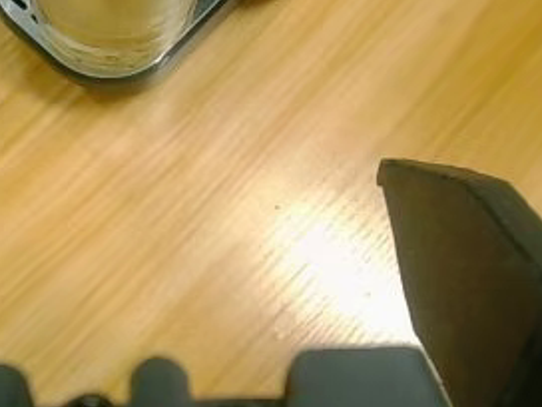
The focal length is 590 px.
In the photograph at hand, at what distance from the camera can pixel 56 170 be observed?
0.233 metres

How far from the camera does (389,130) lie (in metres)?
0.277

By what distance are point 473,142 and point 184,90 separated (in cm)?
12.9

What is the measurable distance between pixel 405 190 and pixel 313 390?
68 mm

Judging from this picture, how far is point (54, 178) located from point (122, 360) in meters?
0.079

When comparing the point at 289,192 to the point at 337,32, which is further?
the point at 337,32

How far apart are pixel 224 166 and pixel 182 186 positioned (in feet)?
0.066

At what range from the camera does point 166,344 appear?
228mm

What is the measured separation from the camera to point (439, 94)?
288 millimetres

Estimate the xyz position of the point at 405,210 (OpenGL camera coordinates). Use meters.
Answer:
(0.024, -0.001, -0.117)

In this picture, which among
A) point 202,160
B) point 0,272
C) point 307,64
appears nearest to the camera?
point 0,272

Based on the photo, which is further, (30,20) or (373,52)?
(373,52)

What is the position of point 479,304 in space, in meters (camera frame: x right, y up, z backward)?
(0.030, -0.015, -0.095)

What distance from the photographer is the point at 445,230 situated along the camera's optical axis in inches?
4.12

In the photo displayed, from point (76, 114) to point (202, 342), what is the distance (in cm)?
10.8

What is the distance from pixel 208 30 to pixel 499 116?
5.34 inches

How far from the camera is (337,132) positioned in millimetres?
270

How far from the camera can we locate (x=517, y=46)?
305mm

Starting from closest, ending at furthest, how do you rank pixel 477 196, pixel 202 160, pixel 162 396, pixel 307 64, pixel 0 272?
pixel 162 396
pixel 477 196
pixel 0 272
pixel 202 160
pixel 307 64

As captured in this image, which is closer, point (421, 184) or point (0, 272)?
point (421, 184)

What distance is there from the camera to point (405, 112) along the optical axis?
0.281 metres

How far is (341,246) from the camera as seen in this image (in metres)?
0.258

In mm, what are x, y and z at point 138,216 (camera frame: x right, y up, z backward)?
(-54, -5, -238)
